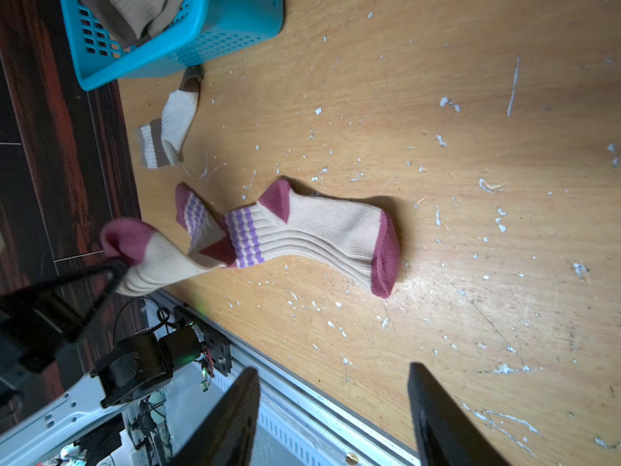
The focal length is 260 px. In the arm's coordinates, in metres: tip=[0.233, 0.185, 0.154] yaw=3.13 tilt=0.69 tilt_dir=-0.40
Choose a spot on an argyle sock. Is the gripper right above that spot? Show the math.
Argyle sock: pixel (341, 233)
Going straight down, the gripper lands at: (439, 265)
Error right in the image ≈ -0.091 m
Error up in the image ≈ 0.012 m
Image right, in the arm's axes = (cos(yaw), sin(yaw)) = (cos(3.13), sin(3.13)) = (-1.000, 0.012)
Image up, in the arm's axes = (-sin(yaw), cos(yaw)) = (-0.012, -1.000)
Move = error right * image right + error up * image up = -0.091 * (-1.000, 0.012) + 0.012 * (-0.012, -1.000) = (0.091, -0.013) m
Target = tip + move = (0.233, 0.185) + (0.091, -0.013) = (0.324, 0.172) m
Length of the move = sqrt(0.091^2 + (-0.013)^2) = 0.092 m
Lined up (within 0.02 m)? 0.092 >= 0.02, so no
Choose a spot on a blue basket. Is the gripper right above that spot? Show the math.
Blue basket: pixel (215, 28)
Going straight down, the gripper lands at: (439, 265)
Error right in the image ≈ -0.169 m
Error up in the image ≈ 0.173 m
Image right, in the arm's axes = (cos(yaw), sin(yaw)) = (cos(3.13), sin(3.13)) = (-1.000, 0.012)
Image up, in the arm's axes = (-sin(yaw), cos(yaw)) = (-0.012, -1.000)
Move = error right * image right + error up * image up = -0.169 * (-1.000, 0.012) + 0.173 * (-0.012, -1.000) = (0.167, -0.175) m
Target = tip + move = (0.233, 0.185) + (0.167, -0.175) = (0.400, 0.010) m
Length of the move = sqrt(0.167^2 + (-0.175)^2) = 0.242 m
Lined up (within 0.02 m)? 0.242 >= 0.02, so no
